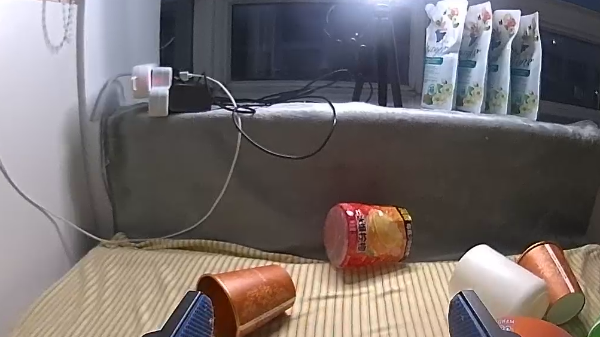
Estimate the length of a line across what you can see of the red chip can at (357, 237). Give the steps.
True size ≈ 11.9 cm
Endpoints: (323, 237), (412, 237)
Apparent size = 412 − 323 = 89 px
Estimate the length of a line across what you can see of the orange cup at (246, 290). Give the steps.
True size ≈ 6.0 cm
Endpoints: (239, 269), (260, 328)
Apparent size = √((260 − 239)² + (328 − 269)²) = 63 px
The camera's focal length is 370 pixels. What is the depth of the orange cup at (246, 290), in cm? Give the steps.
Distance from the camera = focal length × true size / apparent size = 370 × 6.0 / 63 = 35.2 cm
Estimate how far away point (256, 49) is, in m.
1.23
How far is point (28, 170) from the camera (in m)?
0.38
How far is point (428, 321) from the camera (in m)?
0.38
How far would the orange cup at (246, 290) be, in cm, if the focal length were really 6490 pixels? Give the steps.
Distance from the camera = focal length × true size / apparent size = 6490 × 6.0 / 63 = 618.1 cm
